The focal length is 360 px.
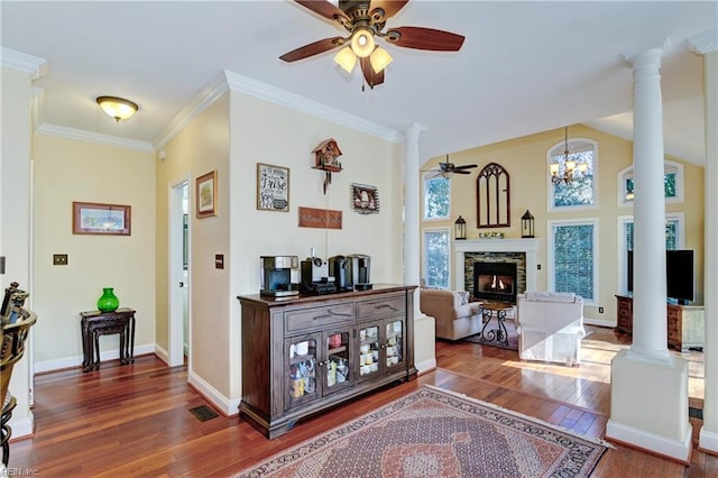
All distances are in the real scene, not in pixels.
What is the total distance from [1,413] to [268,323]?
4.58 ft

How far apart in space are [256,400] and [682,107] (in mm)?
4709

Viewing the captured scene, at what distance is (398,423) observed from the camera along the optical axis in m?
2.77

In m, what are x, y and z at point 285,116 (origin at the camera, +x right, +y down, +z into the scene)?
(-0.67, -1.11, 3.25)

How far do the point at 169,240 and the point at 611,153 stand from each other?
728 cm

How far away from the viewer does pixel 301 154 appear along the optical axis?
11.0 ft

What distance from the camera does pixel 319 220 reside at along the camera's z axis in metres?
3.47

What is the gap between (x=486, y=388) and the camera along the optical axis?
3.47 meters

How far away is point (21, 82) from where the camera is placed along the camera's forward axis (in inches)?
102

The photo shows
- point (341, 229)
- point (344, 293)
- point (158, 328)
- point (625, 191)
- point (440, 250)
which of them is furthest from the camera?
point (440, 250)

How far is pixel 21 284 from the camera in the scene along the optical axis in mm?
2553

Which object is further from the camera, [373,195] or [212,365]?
[373,195]

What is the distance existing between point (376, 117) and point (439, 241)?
18.1 feet

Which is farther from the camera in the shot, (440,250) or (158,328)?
(440,250)

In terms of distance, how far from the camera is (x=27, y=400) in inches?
103

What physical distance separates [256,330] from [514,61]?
2803 mm

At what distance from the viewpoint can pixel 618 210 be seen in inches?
249

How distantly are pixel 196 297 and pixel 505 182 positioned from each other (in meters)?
6.50

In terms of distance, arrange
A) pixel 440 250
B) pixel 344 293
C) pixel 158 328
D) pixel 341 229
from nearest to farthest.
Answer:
pixel 344 293
pixel 341 229
pixel 158 328
pixel 440 250

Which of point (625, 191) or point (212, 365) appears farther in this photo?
point (625, 191)

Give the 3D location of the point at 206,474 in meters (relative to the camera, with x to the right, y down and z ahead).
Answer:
(-0.92, 1.41, 2.16)

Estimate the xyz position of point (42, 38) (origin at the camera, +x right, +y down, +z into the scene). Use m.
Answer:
(-2.08, -1.31, 2.35)

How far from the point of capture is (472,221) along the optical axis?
8141 mm
